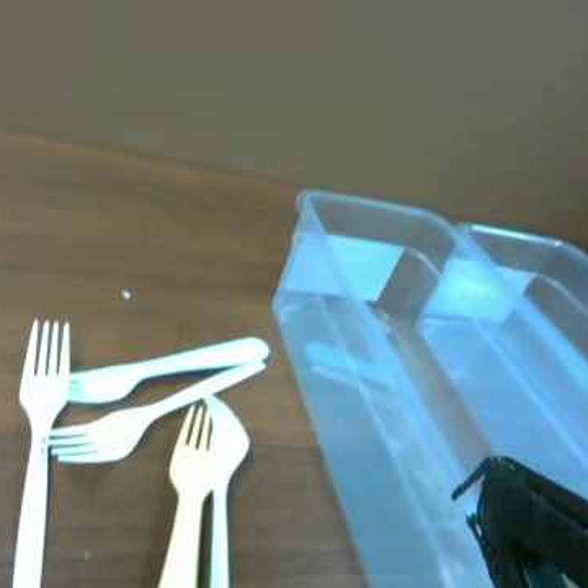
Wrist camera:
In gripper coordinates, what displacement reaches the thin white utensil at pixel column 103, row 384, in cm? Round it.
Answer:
Left by 7 cm; down by 12 cm; forward by 19 cm
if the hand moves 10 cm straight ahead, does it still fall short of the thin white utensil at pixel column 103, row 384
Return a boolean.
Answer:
True
